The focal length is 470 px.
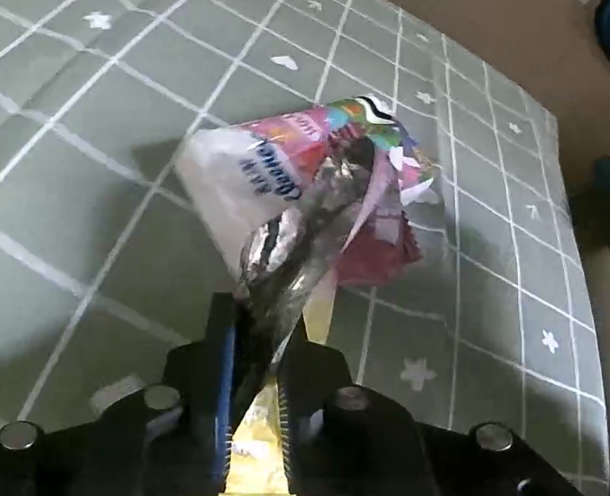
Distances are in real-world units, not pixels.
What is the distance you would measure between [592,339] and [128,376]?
262mm

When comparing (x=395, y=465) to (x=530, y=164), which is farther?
(x=530, y=164)

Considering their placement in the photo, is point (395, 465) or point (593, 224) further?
point (593, 224)

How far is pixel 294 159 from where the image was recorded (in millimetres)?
166

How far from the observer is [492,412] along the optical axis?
7.09 inches

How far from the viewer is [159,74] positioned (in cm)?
18.9

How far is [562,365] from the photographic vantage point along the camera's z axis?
8.64 inches

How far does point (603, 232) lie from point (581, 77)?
0.344 metres

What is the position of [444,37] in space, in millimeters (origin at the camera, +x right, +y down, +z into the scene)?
(133, -188, 383)

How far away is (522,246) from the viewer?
0.256 metres

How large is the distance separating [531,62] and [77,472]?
474mm

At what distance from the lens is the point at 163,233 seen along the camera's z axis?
152 mm

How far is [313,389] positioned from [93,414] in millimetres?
65

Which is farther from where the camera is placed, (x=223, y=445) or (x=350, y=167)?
(x=350, y=167)

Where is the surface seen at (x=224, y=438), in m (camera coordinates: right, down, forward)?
(-0.013, 0.033, 0.075)

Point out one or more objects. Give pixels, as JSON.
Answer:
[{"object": "crumpled snack wrapper", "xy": [296, 195]}]

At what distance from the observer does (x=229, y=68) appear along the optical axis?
0.706ft

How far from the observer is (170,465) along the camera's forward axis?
0.070 meters
